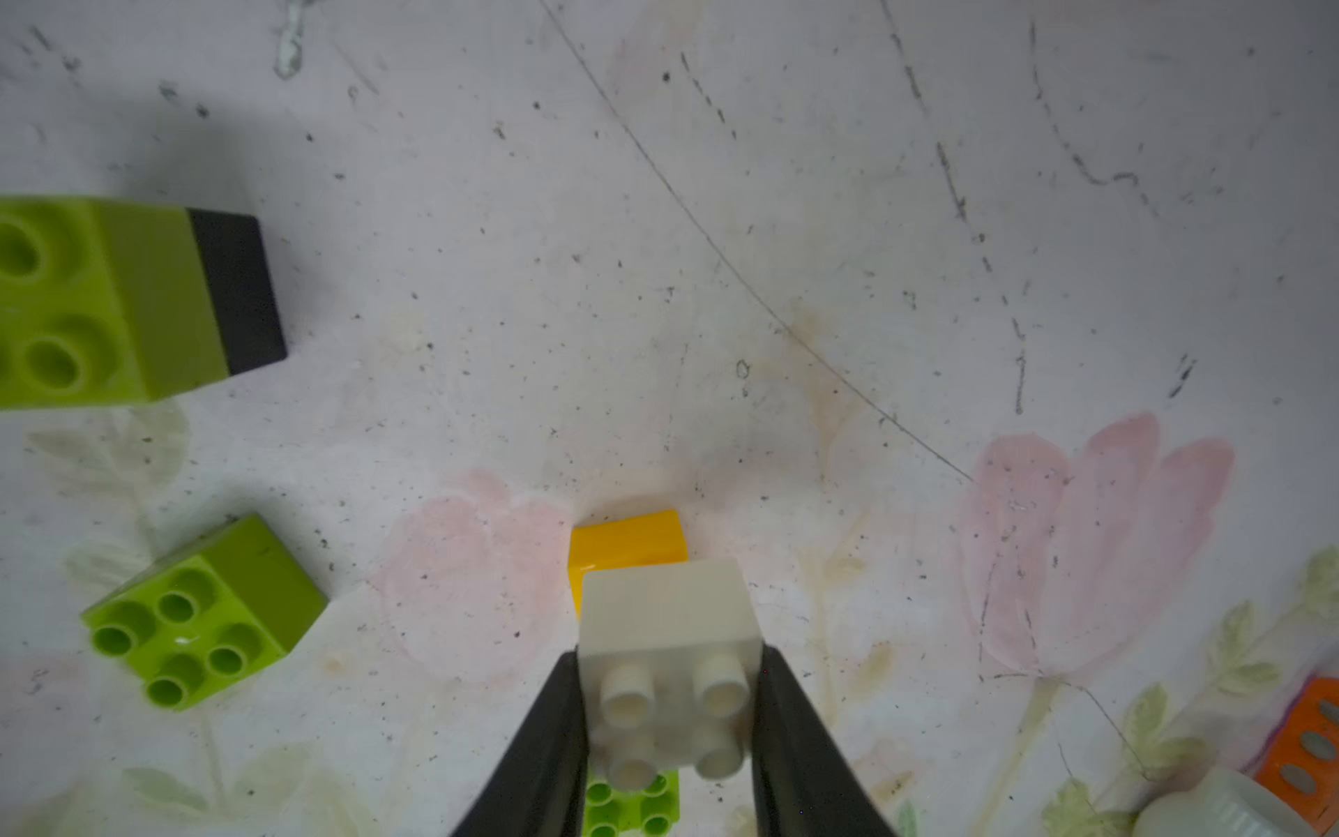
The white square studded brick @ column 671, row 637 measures 3 centimeters across.
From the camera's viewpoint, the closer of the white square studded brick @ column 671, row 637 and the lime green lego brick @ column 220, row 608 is the white square studded brick.
